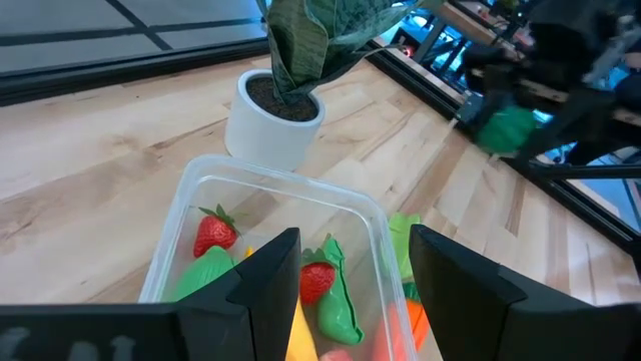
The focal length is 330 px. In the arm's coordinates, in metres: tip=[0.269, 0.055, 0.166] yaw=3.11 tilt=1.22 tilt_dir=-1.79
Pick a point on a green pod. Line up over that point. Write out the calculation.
Green pod: pixel (210, 266)
Spot straight below the gripper: below the picture
Error right in the picture ≈ -0.033 m
Error up in the picture ≈ 0.059 m
Picture right, in the arm's axes = (cos(yaw), sin(yaw)) = (cos(3.11), sin(3.11)) = (-1.000, 0.032)
Picture up, in the arm's axes = (-sin(yaw), cos(yaw)) = (-0.032, -1.000)
Move = error right × picture right + error up × picture up = -0.033 × (-1.000, 0.032) + 0.059 × (-0.032, -1.000) = (0.031, -0.060) m
New position = tip + move = (0.269, 0.055) + (0.031, -0.060) = (0.300, -0.005) m
Length of the move = √(0.031² + (-0.060)²) = 0.068 m
Lined up already (within 0.02 m)? 0.068 ≥ 0.02, so no
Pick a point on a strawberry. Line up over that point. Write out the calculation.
Strawberry: pixel (216, 234)
Spot straight below the gripper: below the picture
Error right in the picture ≈ -0.035 m
Error up in the picture ≈ 0.091 m
Picture right, in the arm's axes = (cos(yaw), sin(yaw)) = (cos(3.11), sin(3.11)) = (-1.000, 0.032)
Picture up, in the arm's axes = (-sin(yaw), cos(yaw)) = (-0.032, -1.000)
Move = error right × picture right + error up × picture up = -0.035 × (-1.000, 0.032) + 0.091 × (-0.032, -1.000) = (0.032, -0.092) m
New position = tip + move = (0.269, 0.055) + (0.032, -0.092) = (0.301, -0.037) m
Length of the move = √(0.032² + (-0.092)²) = 0.097 m
Lined up already (within 0.02 m)? 0.097 ≥ 0.02, so no
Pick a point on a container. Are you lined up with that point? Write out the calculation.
Container: pixel (274, 200)
Spot straight below the gripper: below the picture
Error right in the picture ≈ 0.001 m
Error up in the picture ≈ 0.127 m
Picture right, in the arm's axes = (cos(yaw), sin(yaw)) = (cos(3.11), sin(3.11)) = (-1.000, 0.032)
Picture up, in the arm's axes = (-sin(yaw), cos(yaw)) = (-0.032, -1.000)
Move = error right × picture right + error up × picture up = 0.001 × (-1.000, 0.032) + 0.127 × (-0.032, -1.000) = (-0.005, -0.127) m
New position = tip + move = (0.269, 0.055) + (-0.005, -0.127) = (0.264, -0.072) m
Length of the move = √((-0.005)² + (-0.127)²) = 0.127 m
Lined up (within 0.02 m)? 0.127 ≥ 0.02, so no
